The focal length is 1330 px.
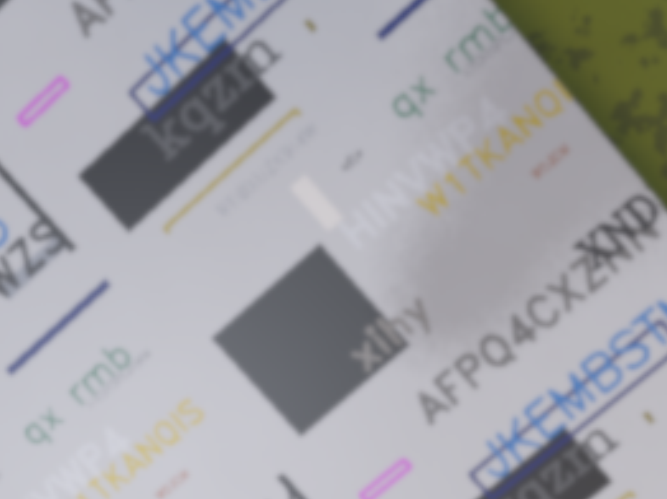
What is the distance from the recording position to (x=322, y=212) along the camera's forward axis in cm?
20.0

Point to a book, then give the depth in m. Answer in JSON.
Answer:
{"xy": [324, 449], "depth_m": 0.206}

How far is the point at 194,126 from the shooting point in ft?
0.659

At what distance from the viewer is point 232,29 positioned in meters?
0.198

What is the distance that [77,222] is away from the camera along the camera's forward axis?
20.5 cm
